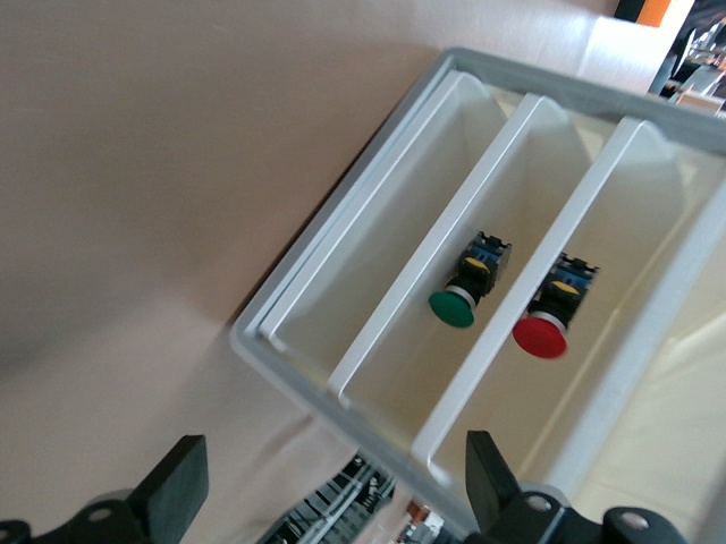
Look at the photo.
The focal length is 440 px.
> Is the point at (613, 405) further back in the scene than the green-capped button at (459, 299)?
No.
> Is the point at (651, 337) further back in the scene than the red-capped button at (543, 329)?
No.
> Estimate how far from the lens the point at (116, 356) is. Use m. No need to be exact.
0.25 metres.
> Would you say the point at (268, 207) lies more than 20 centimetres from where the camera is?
Yes.
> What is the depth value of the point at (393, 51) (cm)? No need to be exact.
31 centimetres.
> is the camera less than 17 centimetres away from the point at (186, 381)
No.
